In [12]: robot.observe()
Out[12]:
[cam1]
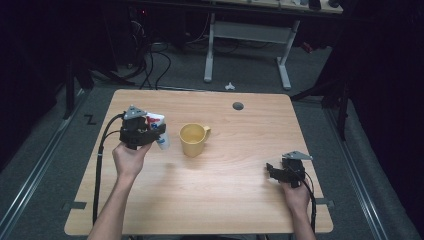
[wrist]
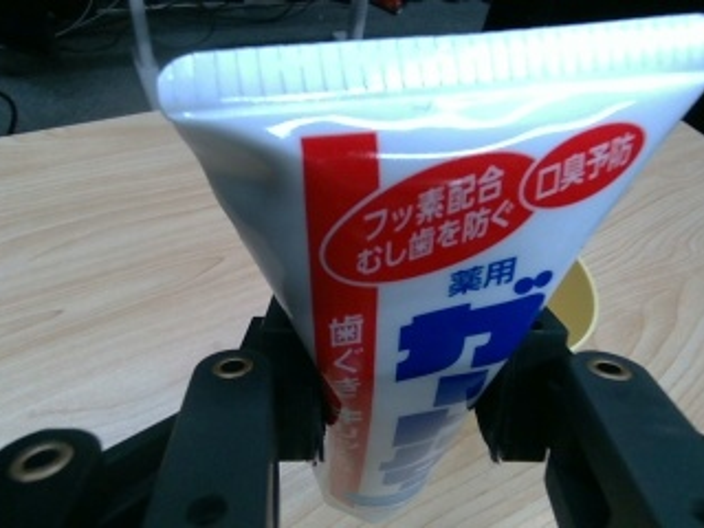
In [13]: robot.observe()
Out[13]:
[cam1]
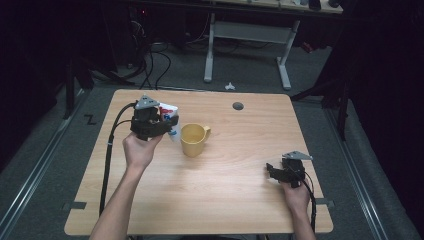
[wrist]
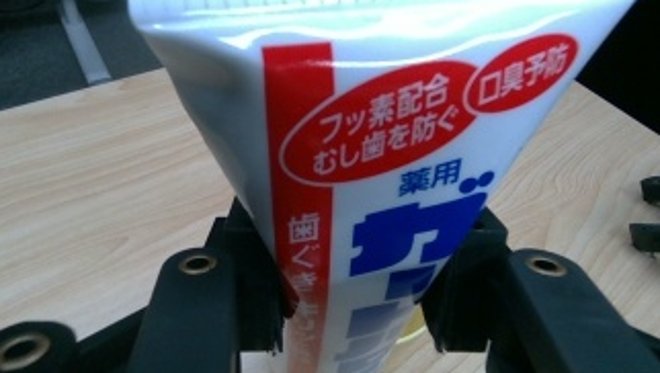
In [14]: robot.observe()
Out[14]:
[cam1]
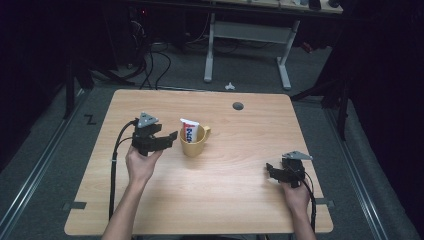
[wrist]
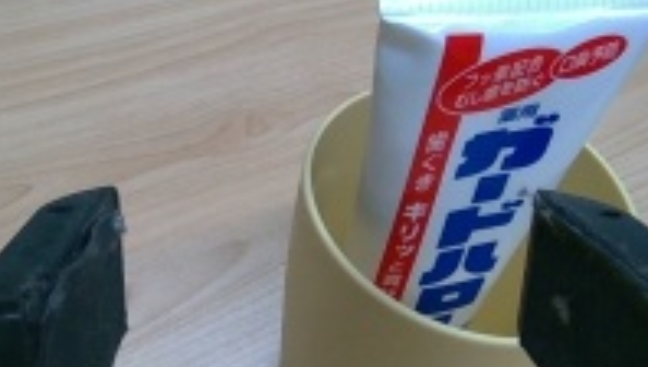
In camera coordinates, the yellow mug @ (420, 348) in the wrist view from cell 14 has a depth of 6.3 inches.
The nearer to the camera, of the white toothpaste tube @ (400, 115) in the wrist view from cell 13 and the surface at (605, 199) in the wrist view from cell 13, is the white toothpaste tube @ (400, 115) in the wrist view from cell 13.
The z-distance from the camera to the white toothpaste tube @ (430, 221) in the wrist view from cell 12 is 2.0 inches.
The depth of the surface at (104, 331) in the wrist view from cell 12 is 10.7 inches.
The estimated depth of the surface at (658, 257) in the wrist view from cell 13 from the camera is 15.4 inches.
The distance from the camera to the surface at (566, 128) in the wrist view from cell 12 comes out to 1.8 inches.
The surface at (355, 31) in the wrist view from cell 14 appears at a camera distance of 15.5 inches.
